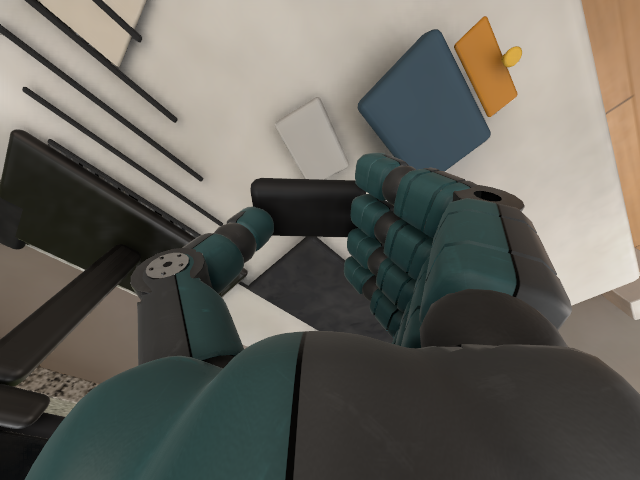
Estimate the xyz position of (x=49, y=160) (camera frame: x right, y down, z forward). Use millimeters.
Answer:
(-384, -113, 320)

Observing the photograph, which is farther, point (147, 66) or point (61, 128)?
point (61, 128)

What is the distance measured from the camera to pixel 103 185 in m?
0.346

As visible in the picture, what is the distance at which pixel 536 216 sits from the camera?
0.395 metres

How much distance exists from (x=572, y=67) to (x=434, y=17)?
0.187m

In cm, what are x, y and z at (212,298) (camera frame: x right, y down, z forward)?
(-4.8, 2.6, 10.0)

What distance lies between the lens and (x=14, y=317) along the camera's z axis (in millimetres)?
719

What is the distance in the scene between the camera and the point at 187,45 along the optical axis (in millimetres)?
262

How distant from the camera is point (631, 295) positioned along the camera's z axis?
4.034 ft

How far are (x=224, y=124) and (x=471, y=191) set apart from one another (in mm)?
322

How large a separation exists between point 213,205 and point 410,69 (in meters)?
0.333

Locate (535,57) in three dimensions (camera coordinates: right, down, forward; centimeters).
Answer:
(25.7, -21.8, 26.9)

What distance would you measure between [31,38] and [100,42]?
8.4 centimetres

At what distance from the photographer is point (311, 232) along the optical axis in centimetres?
18.9

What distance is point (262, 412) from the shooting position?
0.081 ft

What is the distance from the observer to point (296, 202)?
172 millimetres

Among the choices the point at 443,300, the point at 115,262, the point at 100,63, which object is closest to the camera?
the point at 443,300

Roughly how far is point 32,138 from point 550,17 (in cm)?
66.2

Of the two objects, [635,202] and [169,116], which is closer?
[169,116]

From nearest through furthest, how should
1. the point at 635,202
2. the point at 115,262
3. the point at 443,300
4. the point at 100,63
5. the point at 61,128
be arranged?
the point at 443,300
the point at 100,63
the point at 61,128
the point at 115,262
the point at 635,202

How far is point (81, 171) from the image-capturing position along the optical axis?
1.094 feet

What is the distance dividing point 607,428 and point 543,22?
40.9 centimetres
